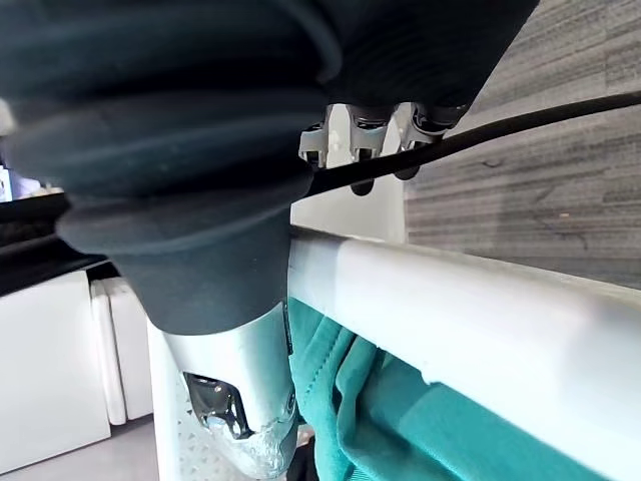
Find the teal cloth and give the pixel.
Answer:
(401, 432)

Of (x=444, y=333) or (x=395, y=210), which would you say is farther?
(x=395, y=210)

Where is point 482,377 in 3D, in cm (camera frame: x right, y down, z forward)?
(3.2, 2.4, 5.7)

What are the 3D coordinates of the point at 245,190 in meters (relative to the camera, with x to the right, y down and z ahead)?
(-0.011, -0.010, 0.049)

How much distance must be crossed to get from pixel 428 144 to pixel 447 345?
0.101m

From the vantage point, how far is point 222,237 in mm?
50

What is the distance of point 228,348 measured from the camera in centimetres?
6.0

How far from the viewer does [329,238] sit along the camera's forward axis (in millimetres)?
80

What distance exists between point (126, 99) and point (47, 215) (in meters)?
0.030

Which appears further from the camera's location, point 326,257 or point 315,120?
point 326,257

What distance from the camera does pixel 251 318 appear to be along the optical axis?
0.061 m

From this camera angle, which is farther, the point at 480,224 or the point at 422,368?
the point at 480,224

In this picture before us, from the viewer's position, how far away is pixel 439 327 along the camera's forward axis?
6.2cm

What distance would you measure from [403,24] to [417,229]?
674 millimetres

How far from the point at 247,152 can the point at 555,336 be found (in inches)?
2.32

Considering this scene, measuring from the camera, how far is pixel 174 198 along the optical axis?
47mm

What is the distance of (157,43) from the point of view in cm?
4.0

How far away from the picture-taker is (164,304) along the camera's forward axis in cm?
5.8
